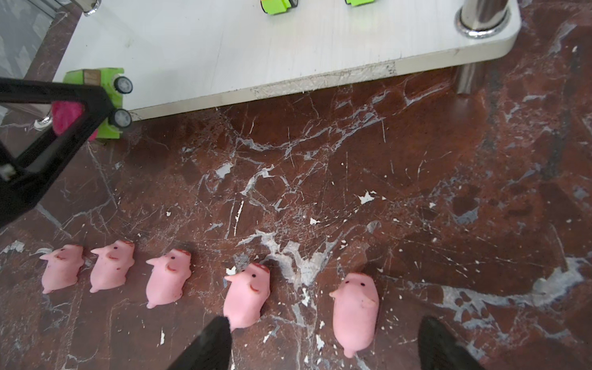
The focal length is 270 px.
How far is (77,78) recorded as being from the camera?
0.615 feet

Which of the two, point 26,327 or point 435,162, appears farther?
point 26,327

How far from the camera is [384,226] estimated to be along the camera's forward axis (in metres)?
0.213

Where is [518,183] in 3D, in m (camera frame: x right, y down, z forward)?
(0.161, -0.001, 0.181)

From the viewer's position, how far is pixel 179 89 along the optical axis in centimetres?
26.5

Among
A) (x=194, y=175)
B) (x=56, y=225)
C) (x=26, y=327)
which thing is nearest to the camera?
(x=194, y=175)

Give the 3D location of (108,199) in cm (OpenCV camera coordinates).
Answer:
(-23.2, 1.6, 36.5)

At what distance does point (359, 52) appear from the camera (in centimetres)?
19.2

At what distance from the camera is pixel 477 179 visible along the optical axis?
193 mm

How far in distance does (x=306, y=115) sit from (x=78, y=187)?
33.6 centimetres

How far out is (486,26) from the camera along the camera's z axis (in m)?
0.153

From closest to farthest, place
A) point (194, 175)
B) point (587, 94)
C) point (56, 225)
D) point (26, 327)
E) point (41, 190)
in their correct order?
1. point (41, 190)
2. point (587, 94)
3. point (194, 175)
4. point (26, 327)
5. point (56, 225)

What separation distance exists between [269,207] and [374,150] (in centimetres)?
11.0

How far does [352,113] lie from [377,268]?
0.439 feet

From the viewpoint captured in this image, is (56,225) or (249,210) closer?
(249,210)

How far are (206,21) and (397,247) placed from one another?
0.274 metres

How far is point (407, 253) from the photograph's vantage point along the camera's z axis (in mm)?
201

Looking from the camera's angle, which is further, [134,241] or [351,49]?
[134,241]

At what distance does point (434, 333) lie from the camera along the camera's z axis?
0.080 meters

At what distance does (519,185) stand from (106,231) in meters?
0.422

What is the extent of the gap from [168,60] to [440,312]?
323 millimetres

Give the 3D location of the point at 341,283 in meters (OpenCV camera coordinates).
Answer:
(0.037, 0.073, 0.215)

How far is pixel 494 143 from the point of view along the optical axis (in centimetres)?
19.4
